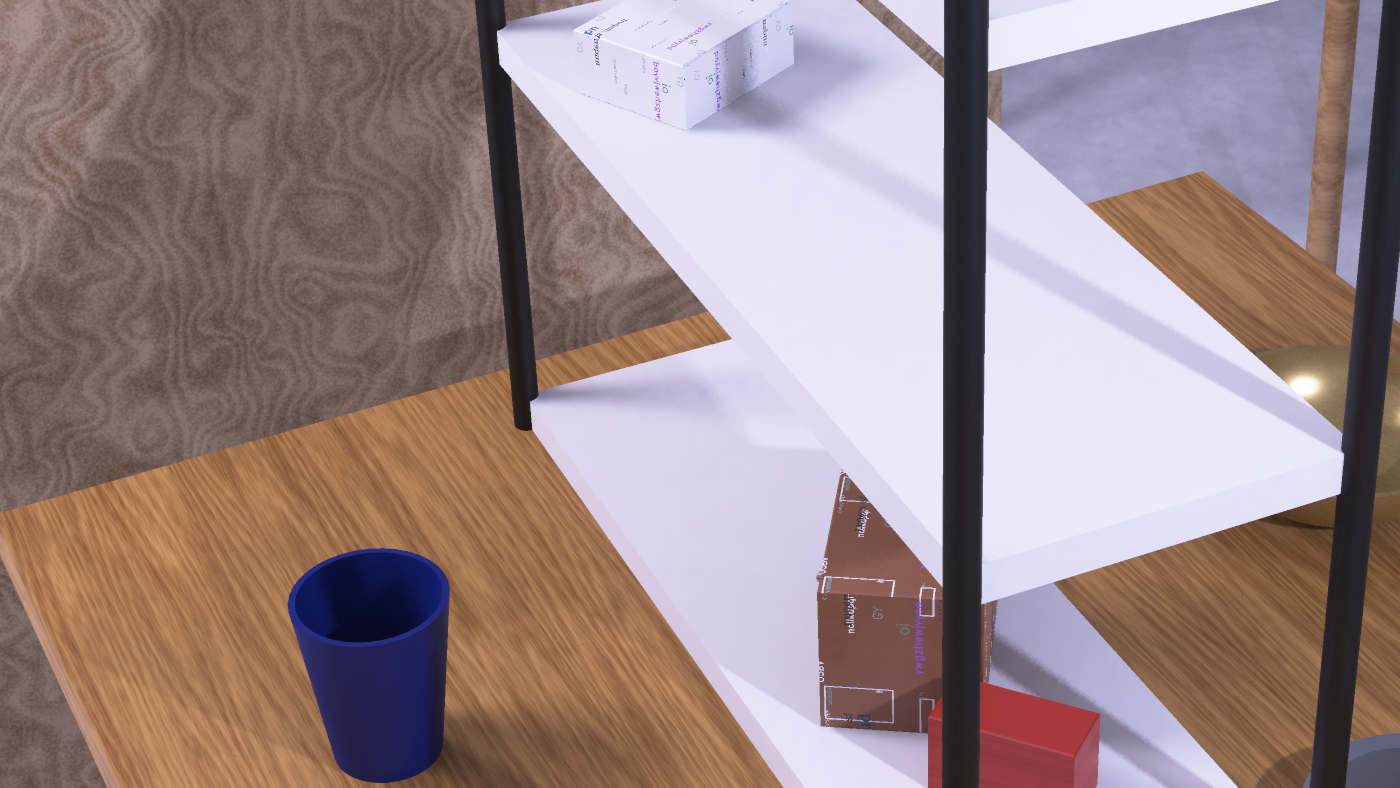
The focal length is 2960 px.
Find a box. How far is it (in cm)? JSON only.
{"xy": [682, 55], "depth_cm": 128.8}
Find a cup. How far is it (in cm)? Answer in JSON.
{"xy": [381, 679], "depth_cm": 124.8}
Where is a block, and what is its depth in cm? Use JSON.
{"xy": [1026, 742], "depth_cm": 120.6}
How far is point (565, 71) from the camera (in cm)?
135.1
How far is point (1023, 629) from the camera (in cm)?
133.1
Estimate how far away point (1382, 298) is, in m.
1.03
